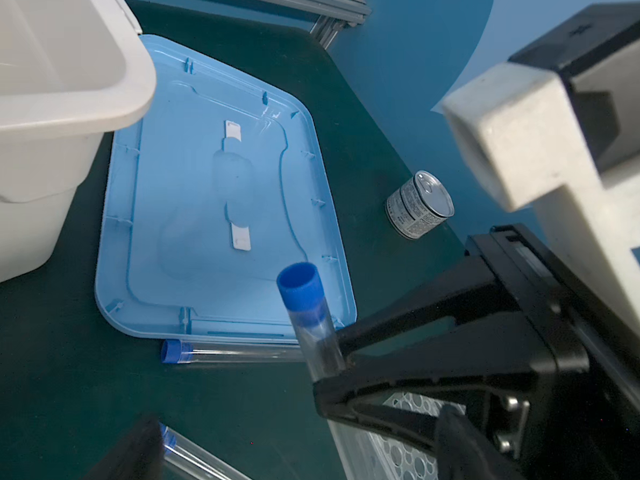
Question: Suppose the image is cut down the middle and the two halves trade places. Would the test tube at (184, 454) then sit in the left-hand half?
Answer: no

Question: If the camera panned right, would the blue lid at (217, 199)'s distance from the centre of the view grow?
Answer: yes

Question: Would shifting the gripper to the right, as the camera sees it, shrink its sideways misalignment with the blue lid?
Answer: no

